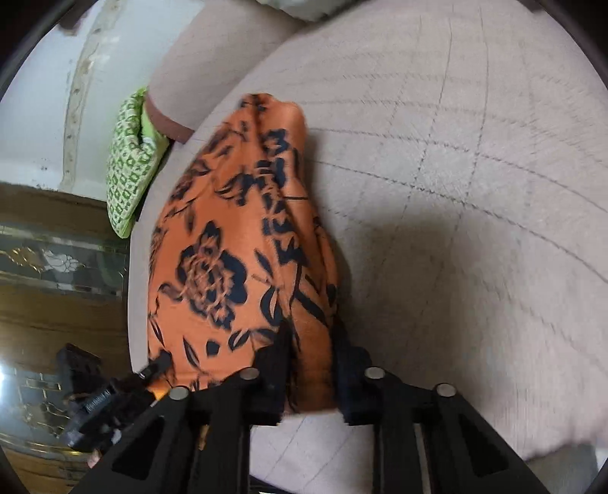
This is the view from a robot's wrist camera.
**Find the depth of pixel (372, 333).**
Approx. 0.146 meters.

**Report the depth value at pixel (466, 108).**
Approx. 0.108 meters.

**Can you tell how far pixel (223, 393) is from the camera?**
Approx. 0.065 meters.

